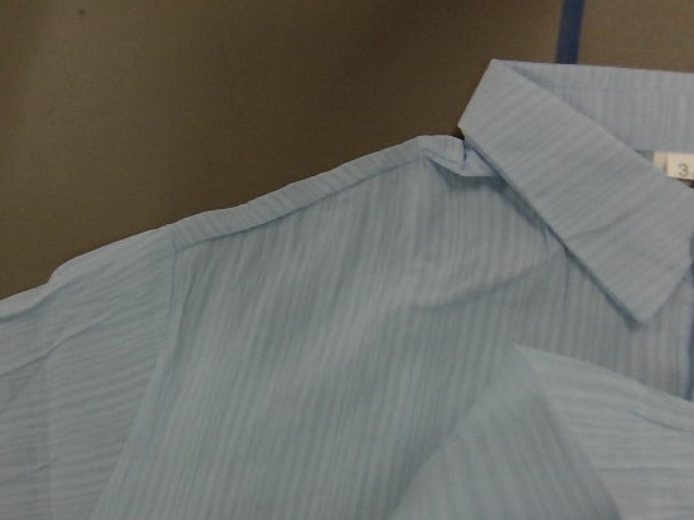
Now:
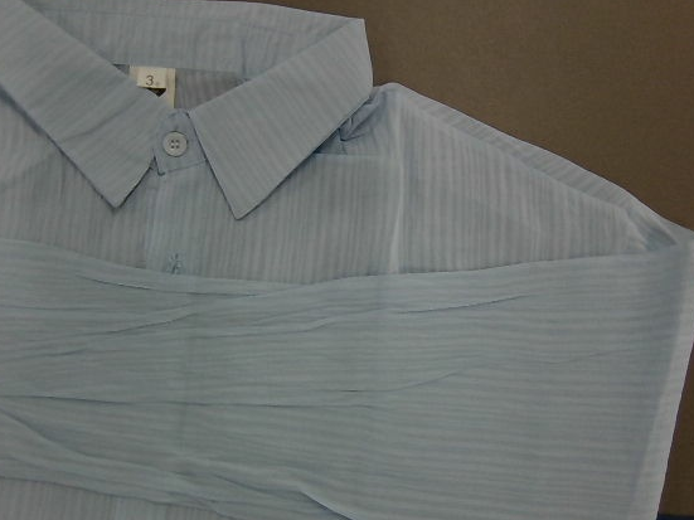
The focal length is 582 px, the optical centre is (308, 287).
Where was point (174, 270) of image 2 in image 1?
out of view
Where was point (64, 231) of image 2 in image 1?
[568, 347]
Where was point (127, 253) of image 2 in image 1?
[655, 384]
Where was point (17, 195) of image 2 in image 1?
[508, 299]
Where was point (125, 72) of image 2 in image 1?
[649, 159]
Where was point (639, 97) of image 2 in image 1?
out of view
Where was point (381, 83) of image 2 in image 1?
out of view
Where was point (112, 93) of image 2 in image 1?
[634, 184]
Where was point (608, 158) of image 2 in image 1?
out of view
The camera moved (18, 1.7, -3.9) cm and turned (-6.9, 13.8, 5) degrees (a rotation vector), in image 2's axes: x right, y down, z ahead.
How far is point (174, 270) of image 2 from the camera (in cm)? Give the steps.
Match in image 1: out of view, so can't triangulate
Depth ≈ 30.9 cm
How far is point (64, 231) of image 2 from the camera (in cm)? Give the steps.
Match in image 1: (568, 347)
Lens distortion: small
With the camera's turn undone = (568, 347) rotated by (6.9, -13.8, -5) degrees = (414, 259)
Parallax in x = 414 - 64 = 350 px
Pixels from centre = 414 - 308 = 106 px
Depth = (focal length × move right - pixels from centre × move ahead) / parallax = (582 × 18 - 106 × (-3.9)) / 350 = (10476 - (-413.4)) / 350 = 10889.4 / 350 = 31.1 cm
